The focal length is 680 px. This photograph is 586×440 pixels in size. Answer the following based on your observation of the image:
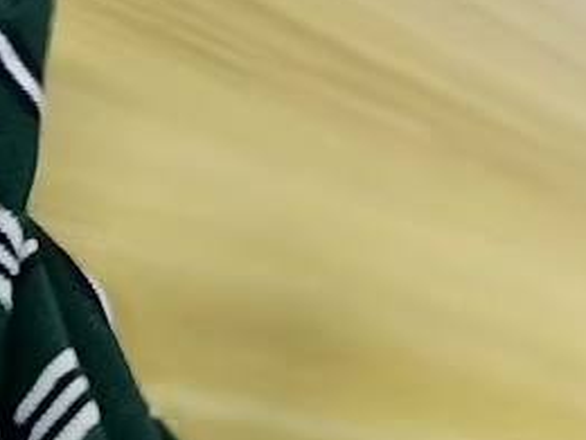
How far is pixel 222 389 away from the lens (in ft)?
0.414

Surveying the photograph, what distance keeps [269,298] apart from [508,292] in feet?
0.241

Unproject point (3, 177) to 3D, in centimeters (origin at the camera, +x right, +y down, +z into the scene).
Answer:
(-4.2, -0.6, 10.1)

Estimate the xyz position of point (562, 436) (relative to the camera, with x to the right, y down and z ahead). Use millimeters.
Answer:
(62, 49, 162)

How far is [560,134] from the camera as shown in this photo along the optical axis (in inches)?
9.76

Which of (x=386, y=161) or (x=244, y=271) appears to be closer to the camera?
(x=244, y=271)

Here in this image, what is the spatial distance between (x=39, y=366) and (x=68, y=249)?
0.038 metres

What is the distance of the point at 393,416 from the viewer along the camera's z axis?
5.59 inches

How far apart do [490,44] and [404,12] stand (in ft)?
0.145

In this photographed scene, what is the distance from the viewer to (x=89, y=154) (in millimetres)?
139

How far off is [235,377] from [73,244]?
38mm

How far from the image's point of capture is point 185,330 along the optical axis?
129 mm

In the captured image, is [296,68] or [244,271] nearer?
[244,271]

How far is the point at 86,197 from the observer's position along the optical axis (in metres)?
0.134

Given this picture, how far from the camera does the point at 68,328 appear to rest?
0.100m

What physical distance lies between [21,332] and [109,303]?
31 mm

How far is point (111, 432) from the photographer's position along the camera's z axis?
9.4 centimetres

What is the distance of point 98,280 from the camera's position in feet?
0.413

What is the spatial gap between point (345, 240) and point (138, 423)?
7.7cm

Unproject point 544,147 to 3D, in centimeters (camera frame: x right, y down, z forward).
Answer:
(8.9, -2.5, 23.6)
